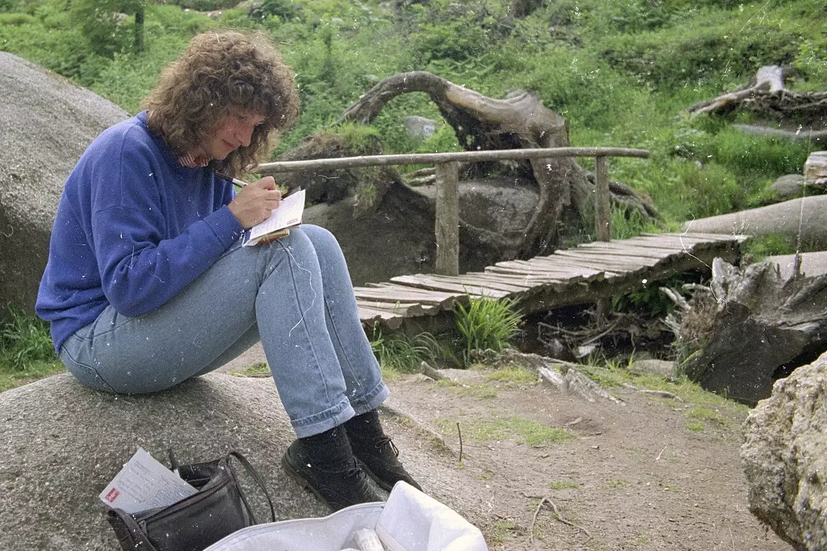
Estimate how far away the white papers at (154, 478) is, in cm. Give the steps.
Edge pixels: (138, 448), (194, 493)
Physical size ~ 19.6 cm
Size in the image = sqrt((194 - 138)**2 + (493 - 448)**2) = 72 px
Focal length ~ 910 px
Depth = focal length * physical size / size in the image = 910 * 19.6 / 72 = 247.7 cm
